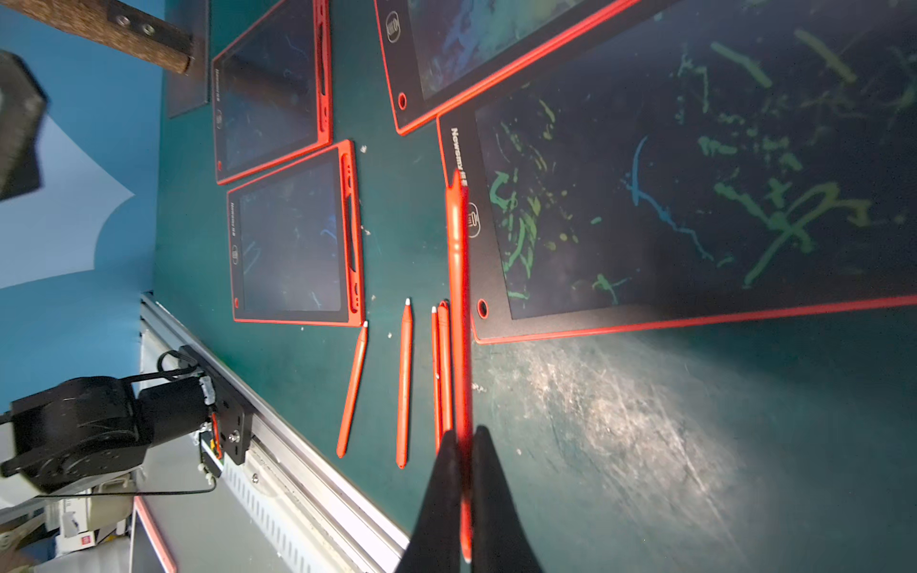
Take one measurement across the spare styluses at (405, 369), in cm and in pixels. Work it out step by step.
Actual size ≈ 12.0 cm
Opposite edges: (401, 468), (408, 298)
Apparent size = √((408 − 401)² + (468 − 298)²) = 170 px
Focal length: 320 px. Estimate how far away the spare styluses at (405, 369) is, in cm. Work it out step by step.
Distance from the camera = focal length × actual size ÷ apparent size = 320 × 12.0 ÷ 170 = 22.6 cm
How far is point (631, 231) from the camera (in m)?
0.157
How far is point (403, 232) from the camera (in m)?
0.241
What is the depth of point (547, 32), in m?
0.178
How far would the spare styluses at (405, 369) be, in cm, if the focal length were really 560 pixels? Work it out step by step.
Distance from the camera = focal length × actual size ÷ apparent size = 560 × 12.0 ÷ 170 = 39.5 cm
